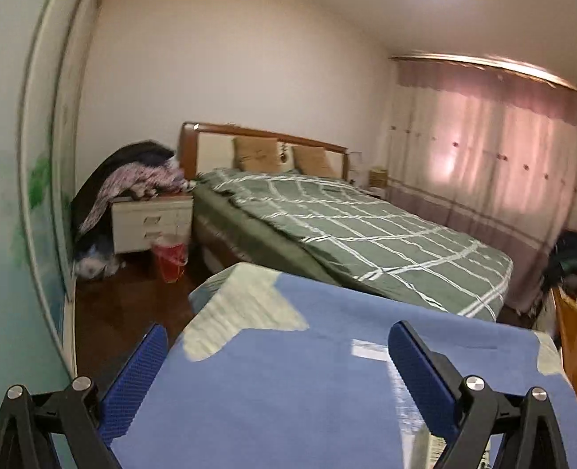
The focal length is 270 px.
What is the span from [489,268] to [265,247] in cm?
139.0

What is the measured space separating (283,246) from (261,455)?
42.97 inches

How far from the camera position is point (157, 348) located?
9.5 cm

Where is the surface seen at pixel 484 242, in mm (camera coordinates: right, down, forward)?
(2273, 48, 2571)

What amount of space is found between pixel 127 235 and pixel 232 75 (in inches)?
65.82

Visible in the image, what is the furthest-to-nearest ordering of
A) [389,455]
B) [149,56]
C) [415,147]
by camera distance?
[415,147]
[149,56]
[389,455]

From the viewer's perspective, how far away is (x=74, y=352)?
0.94 metres

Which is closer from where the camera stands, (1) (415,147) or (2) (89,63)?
(2) (89,63)

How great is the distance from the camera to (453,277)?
1112mm

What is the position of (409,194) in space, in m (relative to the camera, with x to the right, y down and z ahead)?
(1.599, -0.541, 3.343)

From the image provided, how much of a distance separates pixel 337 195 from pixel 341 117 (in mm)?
1213

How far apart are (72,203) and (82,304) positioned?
2.484 feet

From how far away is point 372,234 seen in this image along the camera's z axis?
156.6 cm

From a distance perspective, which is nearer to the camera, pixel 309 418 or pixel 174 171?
pixel 309 418

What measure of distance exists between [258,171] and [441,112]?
8.296 ft

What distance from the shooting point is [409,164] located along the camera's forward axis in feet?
10.90

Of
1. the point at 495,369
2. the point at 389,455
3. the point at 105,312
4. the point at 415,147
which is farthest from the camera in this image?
the point at 415,147

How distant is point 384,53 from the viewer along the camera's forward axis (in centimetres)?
316.8

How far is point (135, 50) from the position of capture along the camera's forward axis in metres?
1.58

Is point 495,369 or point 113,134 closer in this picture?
point 495,369

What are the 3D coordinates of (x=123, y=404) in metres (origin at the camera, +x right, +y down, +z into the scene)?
(-0.052, 0.053, 0.062)

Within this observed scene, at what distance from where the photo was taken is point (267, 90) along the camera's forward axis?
2.44 meters

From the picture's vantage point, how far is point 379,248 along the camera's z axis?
51.91 inches
